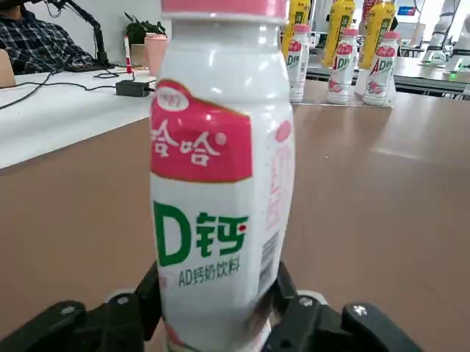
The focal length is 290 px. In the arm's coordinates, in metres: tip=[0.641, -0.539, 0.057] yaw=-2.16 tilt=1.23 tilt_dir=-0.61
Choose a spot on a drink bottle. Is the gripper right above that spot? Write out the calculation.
Drink bottle: at (221, 184)
Going straight down, the gripper lands at: (218, 338)
Error right in the picture: about 0.001 m
Error up in the picture: about -0.044 m (measured parallel to the ground, though from here the point appears above the landing spot)
Picture right, in the arm's axes = (cos(yaw), sin(yaw)) = (cos(-2.16), sin(-2.16)) = (-0.556, -0.831)
Picture up, in the arm's axes = (-sin(yaw), cos(yaw)) = (0.831, -0.556)
Move = error right * picture right + error up * picture up = 0.001 * (-0.556, -0.831) + (-0.044) * (0.831, -0.556) = (-0.037, 0.024) m
Target = tip + move = (0.641, -0.539) + (-0.037, 0.024) = (0.604, -0.515) m
Distance to move = sqrt((-0.037)^2 + 0.024^2) = 0.044 m
Lined up (within 0.02 m)? 0.044 >= 0.02, so no
